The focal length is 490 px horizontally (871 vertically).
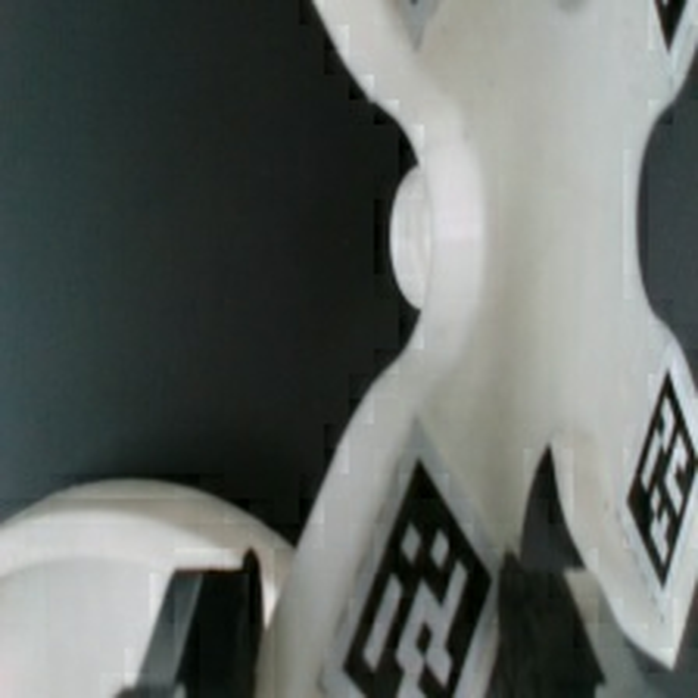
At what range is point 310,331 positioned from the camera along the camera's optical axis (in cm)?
13.4

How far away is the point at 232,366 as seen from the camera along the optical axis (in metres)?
0.136

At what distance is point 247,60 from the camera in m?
0.131

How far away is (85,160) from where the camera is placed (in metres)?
0.136

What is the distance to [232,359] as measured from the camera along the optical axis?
0.447 ft

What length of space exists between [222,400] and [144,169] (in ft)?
0.135

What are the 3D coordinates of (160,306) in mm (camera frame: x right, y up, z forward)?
(-54, 6, 137)

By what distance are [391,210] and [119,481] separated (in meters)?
0.087

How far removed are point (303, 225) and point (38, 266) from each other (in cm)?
7.5

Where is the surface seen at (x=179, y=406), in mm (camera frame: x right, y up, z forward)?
(-49, -10, 138)

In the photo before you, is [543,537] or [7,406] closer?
[543,537]

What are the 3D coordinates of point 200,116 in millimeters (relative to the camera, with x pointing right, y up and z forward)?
(-41, 34, 133)

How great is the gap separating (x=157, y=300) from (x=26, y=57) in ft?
0.170

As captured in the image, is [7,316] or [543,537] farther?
[7,316]

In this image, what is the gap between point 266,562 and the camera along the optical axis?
129 mm

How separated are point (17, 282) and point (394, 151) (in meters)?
0.108

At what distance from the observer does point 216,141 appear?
133 millimetres

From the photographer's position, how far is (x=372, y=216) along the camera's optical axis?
5.16 inches

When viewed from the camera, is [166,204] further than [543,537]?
Yes

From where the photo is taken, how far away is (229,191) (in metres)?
0.134

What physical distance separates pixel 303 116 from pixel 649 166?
0.290ft
